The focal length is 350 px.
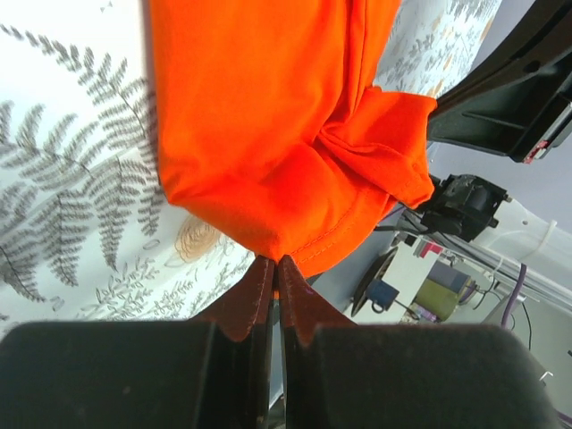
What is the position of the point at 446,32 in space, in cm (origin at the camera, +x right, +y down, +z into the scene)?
(19.1, -21.1, 39.5)

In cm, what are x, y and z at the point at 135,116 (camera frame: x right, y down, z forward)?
(-5.3, -3.7, 12.8)

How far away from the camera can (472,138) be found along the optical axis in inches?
10.41

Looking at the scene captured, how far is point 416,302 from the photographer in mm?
2982

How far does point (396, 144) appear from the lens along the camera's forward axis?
22.5cm

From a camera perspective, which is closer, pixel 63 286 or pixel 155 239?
pixel 63 286

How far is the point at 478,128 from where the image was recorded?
10.19 inches

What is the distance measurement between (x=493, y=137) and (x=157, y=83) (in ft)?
0.829

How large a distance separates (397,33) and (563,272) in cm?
37.9

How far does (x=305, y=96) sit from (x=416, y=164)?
8.4 cm

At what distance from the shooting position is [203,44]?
12.9cm

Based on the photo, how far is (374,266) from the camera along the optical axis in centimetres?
87.5

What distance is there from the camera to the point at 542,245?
0.444m

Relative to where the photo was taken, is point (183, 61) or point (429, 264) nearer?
point (183, 61)

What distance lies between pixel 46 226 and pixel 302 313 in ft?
0.317

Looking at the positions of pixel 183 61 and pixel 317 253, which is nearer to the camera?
pixel 183 61

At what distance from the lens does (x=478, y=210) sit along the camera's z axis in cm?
46.8
